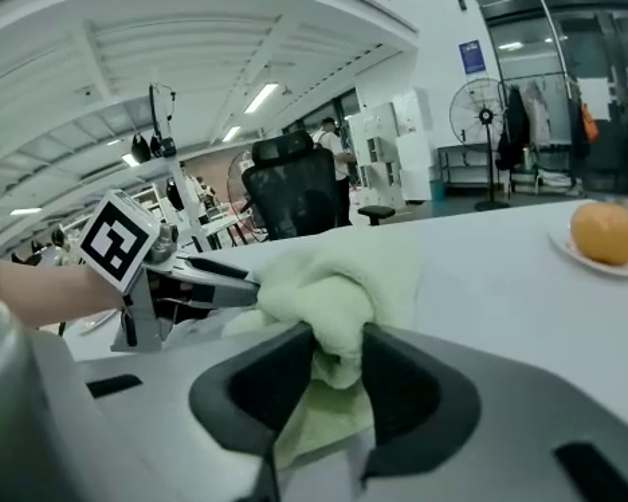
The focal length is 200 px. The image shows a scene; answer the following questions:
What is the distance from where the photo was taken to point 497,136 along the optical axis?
1.637 metres

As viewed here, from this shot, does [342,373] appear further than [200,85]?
No

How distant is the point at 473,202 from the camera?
2.091 m

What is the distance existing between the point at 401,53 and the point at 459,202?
8.164ft

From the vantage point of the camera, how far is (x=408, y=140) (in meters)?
2.428

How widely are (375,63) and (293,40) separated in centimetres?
153.5

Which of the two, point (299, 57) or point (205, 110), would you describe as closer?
point (299, 57)

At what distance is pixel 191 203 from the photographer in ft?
3.489

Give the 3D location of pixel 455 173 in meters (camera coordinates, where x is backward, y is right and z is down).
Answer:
(-2.382, 2.046, -1.089)

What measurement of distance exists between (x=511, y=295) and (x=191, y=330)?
1.199ft

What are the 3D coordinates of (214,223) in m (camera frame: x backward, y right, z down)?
(-2.682, -1.392, -0.357)

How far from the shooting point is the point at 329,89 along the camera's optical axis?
133.17 inches

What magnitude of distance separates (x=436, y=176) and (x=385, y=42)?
2.029 meters

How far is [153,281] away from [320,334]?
7.55 inches

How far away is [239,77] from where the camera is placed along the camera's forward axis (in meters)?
2.453

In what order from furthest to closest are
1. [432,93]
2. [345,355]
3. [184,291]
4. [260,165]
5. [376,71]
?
[376,71] → [432,93] → [260,165] → [184,291] → [345,355]

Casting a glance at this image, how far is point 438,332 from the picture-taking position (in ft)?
0.483

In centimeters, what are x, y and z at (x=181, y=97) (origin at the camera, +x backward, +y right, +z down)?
(-239.9, -217.1, -233.2)

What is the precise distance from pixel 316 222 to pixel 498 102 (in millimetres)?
2731

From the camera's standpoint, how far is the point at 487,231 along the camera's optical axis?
240 millimetres

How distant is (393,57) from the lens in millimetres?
2188

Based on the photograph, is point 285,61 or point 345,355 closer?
point 345,355

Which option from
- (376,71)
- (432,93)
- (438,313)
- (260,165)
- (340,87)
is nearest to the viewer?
(438,313)
